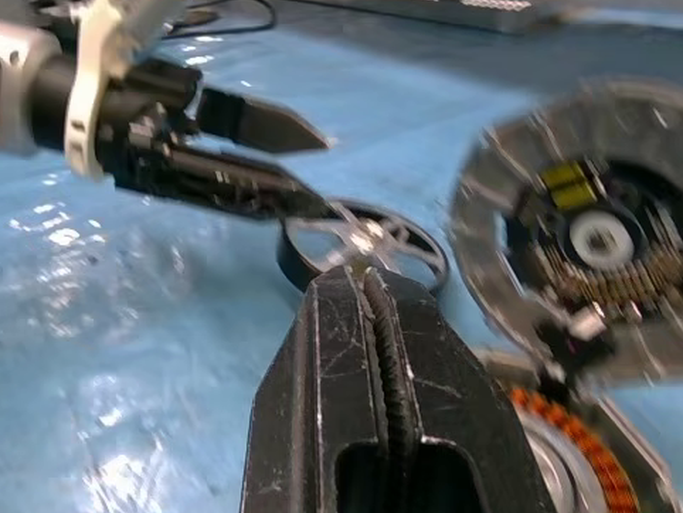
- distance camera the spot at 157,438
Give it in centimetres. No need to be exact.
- approximately 22 cm
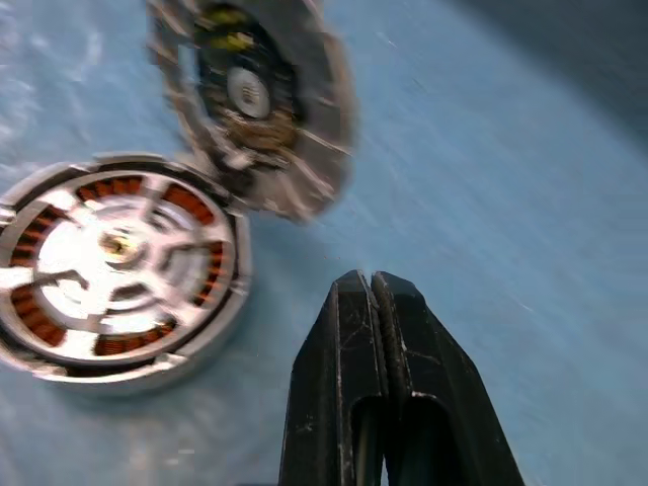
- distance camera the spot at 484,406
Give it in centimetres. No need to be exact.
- approximately 6 cm
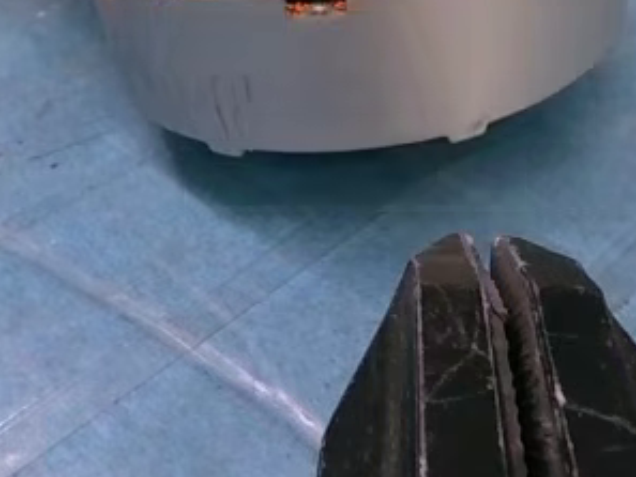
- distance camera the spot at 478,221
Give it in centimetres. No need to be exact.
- approximately 13 cm
